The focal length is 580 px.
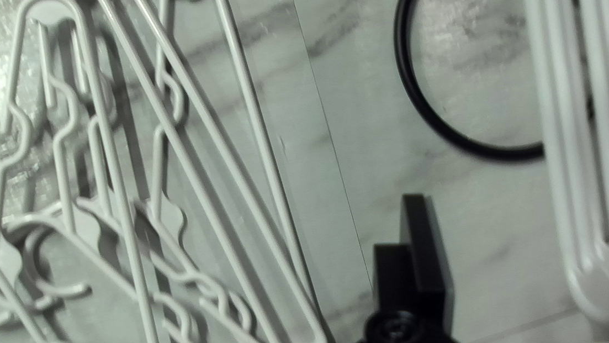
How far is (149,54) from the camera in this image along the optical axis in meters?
0.385

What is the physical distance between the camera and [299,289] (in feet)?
1.254

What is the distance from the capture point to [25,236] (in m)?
0.372

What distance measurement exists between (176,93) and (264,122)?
0.057 m

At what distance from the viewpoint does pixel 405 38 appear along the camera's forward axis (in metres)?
0.399

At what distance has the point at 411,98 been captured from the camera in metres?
0.397

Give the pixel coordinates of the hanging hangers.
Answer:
(600, 285)

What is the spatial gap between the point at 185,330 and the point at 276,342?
0.060m

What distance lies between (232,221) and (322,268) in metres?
0.067

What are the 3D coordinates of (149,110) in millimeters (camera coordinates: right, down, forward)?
(-97, -38, 384)

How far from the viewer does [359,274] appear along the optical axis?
39.2cm

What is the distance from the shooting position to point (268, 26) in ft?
1.292

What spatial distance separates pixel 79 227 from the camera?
376 mm

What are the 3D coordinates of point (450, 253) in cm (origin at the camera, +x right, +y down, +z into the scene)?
(10.2, 5.7, 39.8)

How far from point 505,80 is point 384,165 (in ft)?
0.344
